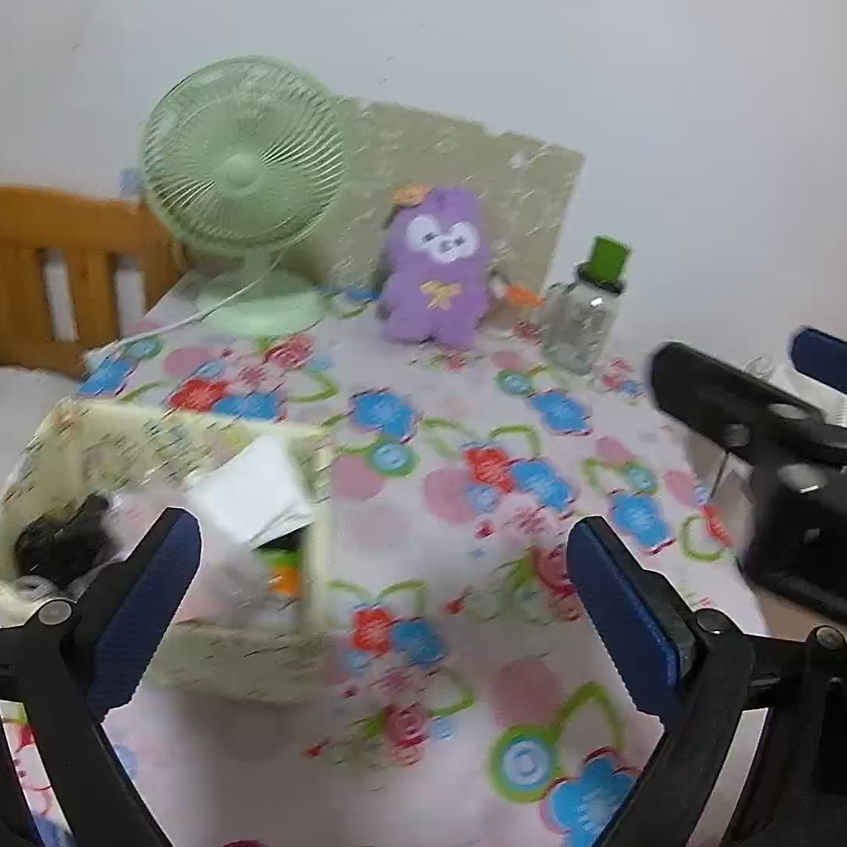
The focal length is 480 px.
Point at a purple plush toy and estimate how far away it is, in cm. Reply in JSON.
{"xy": [438, 269], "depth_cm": 60.2}
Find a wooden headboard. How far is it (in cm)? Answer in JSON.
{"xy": [9, 258], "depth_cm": 67.9}
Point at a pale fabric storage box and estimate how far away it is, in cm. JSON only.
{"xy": [240, 661], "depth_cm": 20.0}
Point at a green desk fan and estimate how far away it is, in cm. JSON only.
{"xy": [243, 188], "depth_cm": 43.5}
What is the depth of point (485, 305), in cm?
63.9
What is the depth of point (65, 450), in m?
0.286
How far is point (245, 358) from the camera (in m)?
0.545
